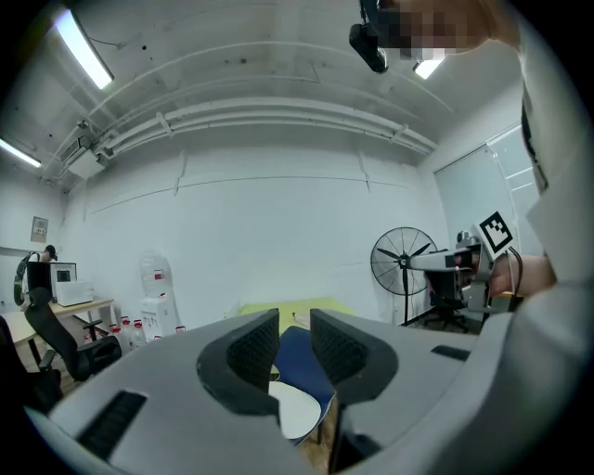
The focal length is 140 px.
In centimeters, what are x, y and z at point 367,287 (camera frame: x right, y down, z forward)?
(85.9, 62.2, 159.0)

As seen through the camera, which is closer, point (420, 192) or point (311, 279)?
point (311, 279)

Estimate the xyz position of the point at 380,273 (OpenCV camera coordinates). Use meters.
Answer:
(1.013, 0.440, 1.541)

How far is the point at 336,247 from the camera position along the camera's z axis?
5.246 ft

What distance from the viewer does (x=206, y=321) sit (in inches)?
52.12

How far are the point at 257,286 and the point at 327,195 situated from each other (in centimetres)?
133.7

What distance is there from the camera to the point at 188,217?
1433 millimetres

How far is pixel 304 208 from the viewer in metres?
1.605

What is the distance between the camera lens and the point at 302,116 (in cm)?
129.6

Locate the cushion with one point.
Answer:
(297, 413)

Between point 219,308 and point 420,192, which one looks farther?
point 420,192

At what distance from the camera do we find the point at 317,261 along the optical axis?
5.105 ft

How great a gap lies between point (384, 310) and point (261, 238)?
1.833 meters

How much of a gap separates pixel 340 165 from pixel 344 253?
3.880 ft

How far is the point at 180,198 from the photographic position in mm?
1444

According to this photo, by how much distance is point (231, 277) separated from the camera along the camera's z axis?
1.426 metres

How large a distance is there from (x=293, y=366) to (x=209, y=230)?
1.523 metres
